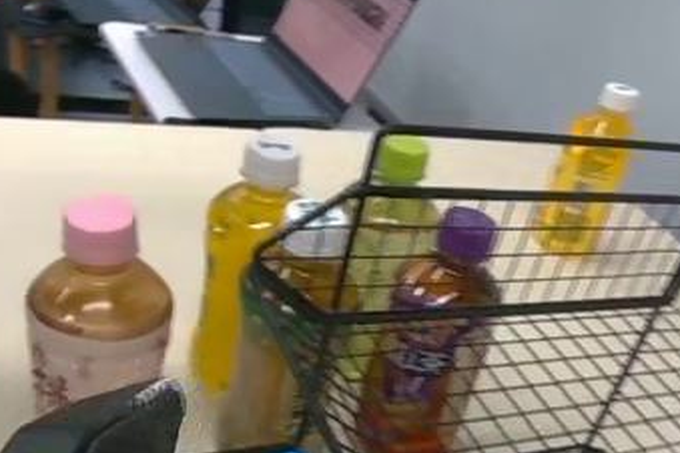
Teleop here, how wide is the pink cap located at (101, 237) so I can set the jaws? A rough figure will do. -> Approx. 3 centimeters
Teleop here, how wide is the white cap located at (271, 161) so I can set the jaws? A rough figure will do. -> Approx. 3 centimeters
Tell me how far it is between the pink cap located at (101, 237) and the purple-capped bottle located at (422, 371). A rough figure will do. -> Approx. 16 centimeters
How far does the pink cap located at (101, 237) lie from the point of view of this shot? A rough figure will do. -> Approx. 31 centimeters
